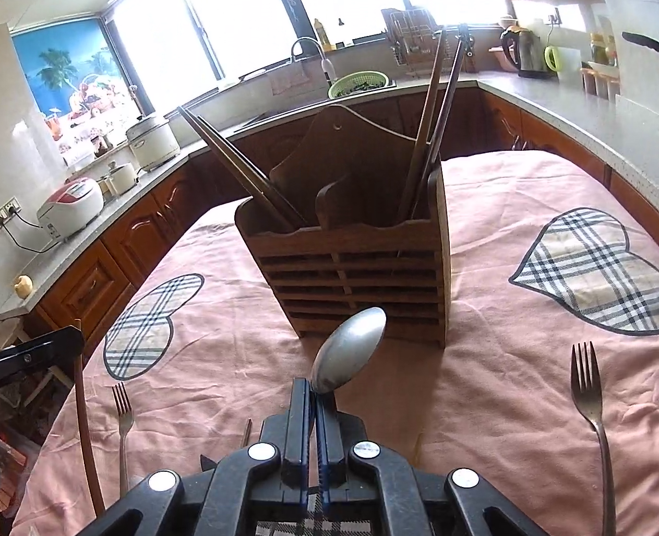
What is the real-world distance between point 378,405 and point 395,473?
167mm

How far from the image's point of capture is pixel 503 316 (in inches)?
9.80

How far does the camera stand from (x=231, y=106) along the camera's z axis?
1.95 meters

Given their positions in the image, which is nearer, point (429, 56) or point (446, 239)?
point (446, 239)

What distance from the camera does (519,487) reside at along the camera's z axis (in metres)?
0.14

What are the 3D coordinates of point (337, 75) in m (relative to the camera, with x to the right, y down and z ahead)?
(0.069, -1.174, 1.705)

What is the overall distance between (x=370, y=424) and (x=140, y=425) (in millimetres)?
238

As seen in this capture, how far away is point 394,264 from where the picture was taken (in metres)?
0.21

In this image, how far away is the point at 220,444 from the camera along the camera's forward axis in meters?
0.23

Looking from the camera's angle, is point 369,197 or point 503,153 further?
point 503,153

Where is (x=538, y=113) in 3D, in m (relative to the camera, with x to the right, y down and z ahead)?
(0.518, -0.396, 0.603)

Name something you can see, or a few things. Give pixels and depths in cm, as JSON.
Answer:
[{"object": "metal spoon", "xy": [349, 349], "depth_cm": 9.8}, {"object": "cloth", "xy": [175, 420], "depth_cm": 25.7}]

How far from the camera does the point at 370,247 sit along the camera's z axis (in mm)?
210

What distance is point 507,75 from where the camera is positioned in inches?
45.32

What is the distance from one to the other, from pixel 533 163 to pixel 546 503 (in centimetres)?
50.9

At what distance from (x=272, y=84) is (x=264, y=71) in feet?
0.56

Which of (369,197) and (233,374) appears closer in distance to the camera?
(369,197)

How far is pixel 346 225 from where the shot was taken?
0.21 m
